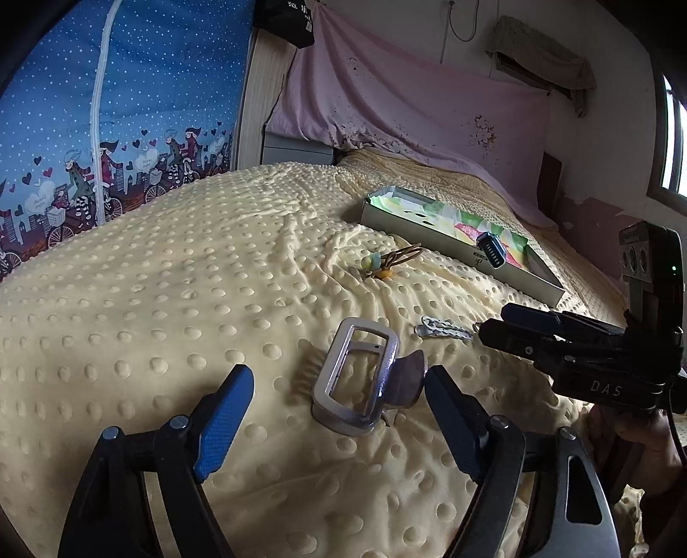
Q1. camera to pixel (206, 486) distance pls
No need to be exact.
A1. 3in

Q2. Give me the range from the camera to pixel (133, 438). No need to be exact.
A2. 2in

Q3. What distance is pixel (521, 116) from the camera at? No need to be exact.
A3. 44in

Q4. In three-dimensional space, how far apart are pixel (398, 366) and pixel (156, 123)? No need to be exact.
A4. 37in

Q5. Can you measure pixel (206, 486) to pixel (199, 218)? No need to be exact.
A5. 11in

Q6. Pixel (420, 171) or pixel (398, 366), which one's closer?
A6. pixel (398, 366)

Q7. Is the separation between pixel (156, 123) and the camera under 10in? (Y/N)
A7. N

